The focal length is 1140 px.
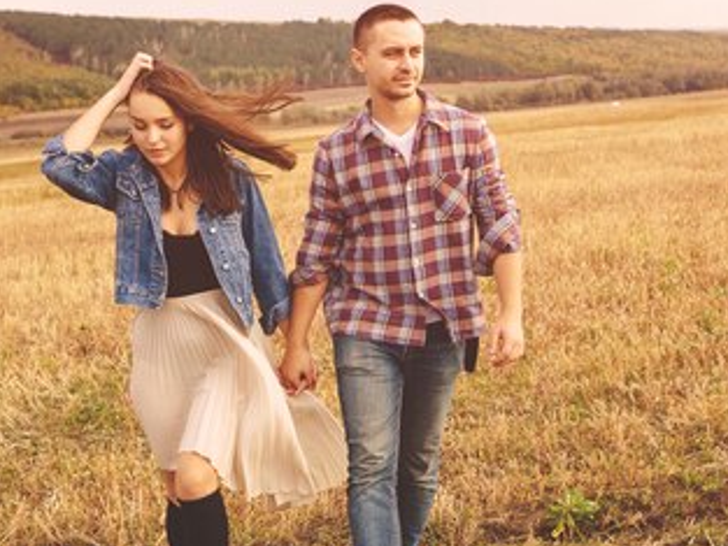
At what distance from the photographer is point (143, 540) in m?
5.56

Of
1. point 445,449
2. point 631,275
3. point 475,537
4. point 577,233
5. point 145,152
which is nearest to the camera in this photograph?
point 145,152

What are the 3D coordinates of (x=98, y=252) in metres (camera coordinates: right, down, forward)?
(-3.81, -0.30, 16.49)

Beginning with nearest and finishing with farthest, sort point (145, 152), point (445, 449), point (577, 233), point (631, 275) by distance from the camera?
point (145, 152) < point (445, 449) < point (631, 275) < point (577, 233)

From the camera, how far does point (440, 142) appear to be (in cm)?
425

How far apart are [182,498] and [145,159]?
1.28 meters

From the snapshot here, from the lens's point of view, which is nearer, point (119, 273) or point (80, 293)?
point (119, 273)

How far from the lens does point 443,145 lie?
4253 mm

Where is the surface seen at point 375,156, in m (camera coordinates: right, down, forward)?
(0.04, -0.43, 4.25)

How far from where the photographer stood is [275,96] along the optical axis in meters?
4.61

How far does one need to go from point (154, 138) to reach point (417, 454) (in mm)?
1601

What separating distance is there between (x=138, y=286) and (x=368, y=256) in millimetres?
864

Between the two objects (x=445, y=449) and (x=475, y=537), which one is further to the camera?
(x=445, y=449)

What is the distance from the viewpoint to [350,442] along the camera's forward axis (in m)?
4.29

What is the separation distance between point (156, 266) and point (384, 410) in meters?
1.00

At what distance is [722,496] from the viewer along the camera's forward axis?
5.56 metres

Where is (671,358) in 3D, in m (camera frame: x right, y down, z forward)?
(2.13, 0.60, 7.83)

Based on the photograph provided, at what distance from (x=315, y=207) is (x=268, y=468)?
1.02m

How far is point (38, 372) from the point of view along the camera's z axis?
891cm

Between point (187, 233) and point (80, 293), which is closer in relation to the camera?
point (187, 233)

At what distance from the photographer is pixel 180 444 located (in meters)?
4.17

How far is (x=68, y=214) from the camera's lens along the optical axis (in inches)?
977

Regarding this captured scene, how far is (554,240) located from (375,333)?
9904 mm
